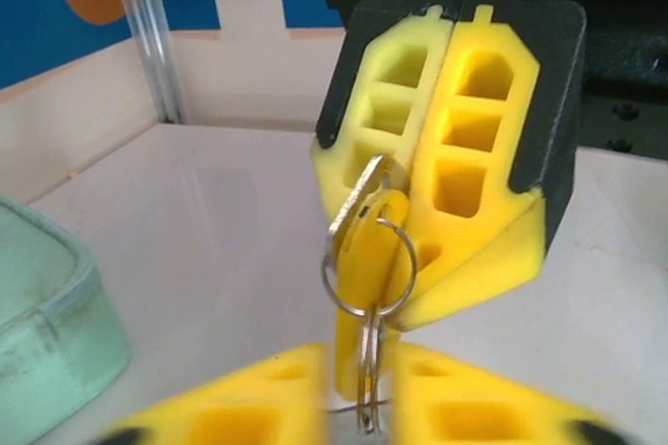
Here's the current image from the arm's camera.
Seen from the wrist camera, the mint green case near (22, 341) is offset from the fingertips by 20 centimetres left.
The fingertips would come level with the mint green case after a forward move of 17 centimetres.
